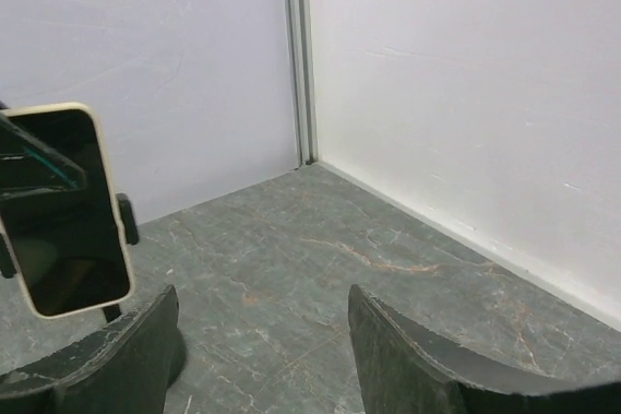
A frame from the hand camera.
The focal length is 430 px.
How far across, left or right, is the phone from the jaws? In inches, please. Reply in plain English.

Probably 5.5 inches to the left.

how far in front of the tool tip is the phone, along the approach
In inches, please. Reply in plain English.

4.3 inches along the approach axis.

